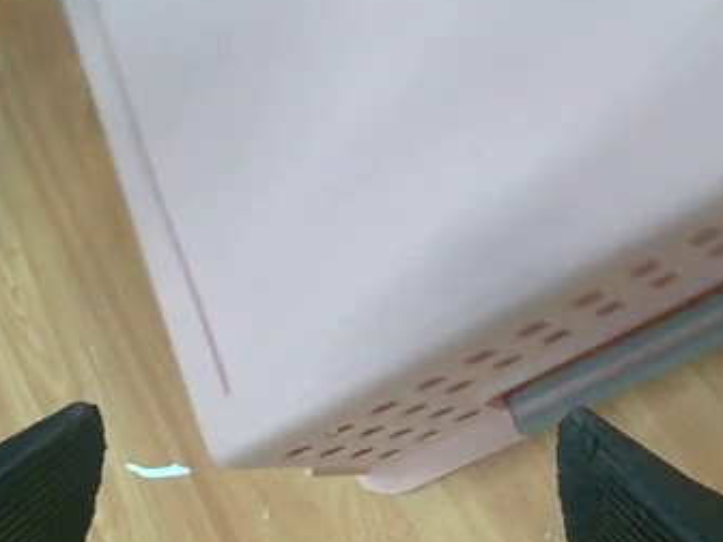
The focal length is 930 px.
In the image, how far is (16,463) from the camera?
0.114 meters

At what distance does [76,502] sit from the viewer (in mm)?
137

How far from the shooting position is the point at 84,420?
142 millimetres

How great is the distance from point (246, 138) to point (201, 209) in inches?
0.89

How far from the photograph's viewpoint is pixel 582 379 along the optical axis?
0.835 ft

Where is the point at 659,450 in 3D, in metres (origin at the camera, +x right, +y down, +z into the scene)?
(0.084, 0.051, 0.259)

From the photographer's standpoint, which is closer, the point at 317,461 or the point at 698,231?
the point at 698,231

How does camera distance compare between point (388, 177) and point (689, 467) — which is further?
point (689, 467)

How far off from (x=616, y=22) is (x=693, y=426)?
120mm

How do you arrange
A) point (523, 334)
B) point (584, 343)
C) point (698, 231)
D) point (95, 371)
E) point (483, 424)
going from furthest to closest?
1. point (95, 371)
2. point (483, 424)
3. point (584, 343)
4. point (523, 334)
5. point (698, 231)

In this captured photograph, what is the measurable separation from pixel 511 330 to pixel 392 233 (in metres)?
0.035

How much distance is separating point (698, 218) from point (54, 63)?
0.321 meters

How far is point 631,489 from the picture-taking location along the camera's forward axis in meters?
0.109

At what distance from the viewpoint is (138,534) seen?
35.9cm

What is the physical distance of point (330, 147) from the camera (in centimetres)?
22.8

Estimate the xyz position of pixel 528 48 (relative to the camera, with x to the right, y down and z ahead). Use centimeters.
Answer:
(3.6, -4.8, 20.4)

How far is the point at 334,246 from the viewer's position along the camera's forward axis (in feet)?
0.735

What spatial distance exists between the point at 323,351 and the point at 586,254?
68mm

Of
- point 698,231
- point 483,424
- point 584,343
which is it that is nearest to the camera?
point 698,231

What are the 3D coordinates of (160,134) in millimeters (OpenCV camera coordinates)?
(-56, -38, 259)

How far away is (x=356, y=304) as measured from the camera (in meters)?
0.219

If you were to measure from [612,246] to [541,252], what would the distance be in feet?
0.049

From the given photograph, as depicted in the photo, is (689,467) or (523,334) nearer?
(523,334)
